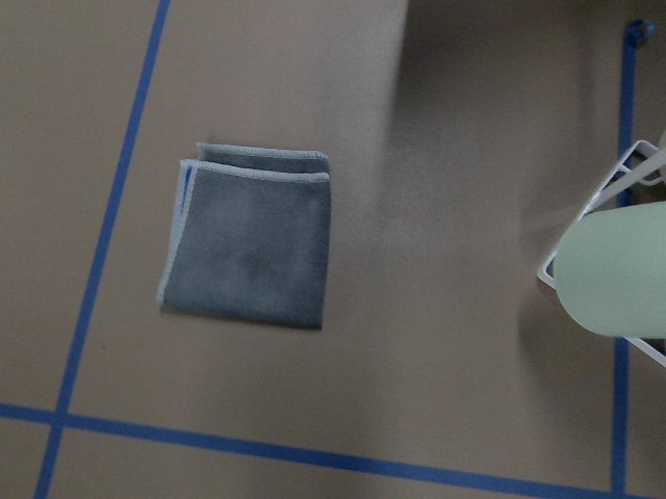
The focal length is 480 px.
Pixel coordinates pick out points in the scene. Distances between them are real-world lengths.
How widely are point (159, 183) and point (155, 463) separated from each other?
21.3 centimetres

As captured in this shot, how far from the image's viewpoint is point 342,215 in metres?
0.376

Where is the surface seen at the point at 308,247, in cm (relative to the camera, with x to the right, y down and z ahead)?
(-1.9, 0.0, 35.8)

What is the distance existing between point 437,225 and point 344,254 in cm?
7.5

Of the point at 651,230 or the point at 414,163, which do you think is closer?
the point at 651,230

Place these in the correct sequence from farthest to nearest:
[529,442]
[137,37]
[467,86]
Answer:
[137,37], [467,86], [529,442]

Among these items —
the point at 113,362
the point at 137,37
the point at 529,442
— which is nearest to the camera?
the point at 529,442

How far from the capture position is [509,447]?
333mm

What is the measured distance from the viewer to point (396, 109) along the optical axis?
39.2 centimetres

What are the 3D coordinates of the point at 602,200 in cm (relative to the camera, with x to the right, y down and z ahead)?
(20.1, -3.6, 36.1)

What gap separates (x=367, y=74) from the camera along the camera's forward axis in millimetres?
401

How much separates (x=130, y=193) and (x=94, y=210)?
0.032m

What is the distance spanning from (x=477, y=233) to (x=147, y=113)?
0.289m

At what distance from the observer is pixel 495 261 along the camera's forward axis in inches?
14.22

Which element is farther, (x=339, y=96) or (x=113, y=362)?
(x=339, y=96)

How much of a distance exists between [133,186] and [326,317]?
191mm

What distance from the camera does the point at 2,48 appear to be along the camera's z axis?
1.413ft

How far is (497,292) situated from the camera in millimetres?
356

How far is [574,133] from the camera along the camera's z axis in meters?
0.378

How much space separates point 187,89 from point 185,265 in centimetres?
15.6

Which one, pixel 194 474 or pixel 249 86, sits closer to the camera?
pixel 194 474

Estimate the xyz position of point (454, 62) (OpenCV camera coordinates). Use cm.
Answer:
(9.9, -15.3, 39.8)

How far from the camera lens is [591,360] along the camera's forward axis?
0.342m
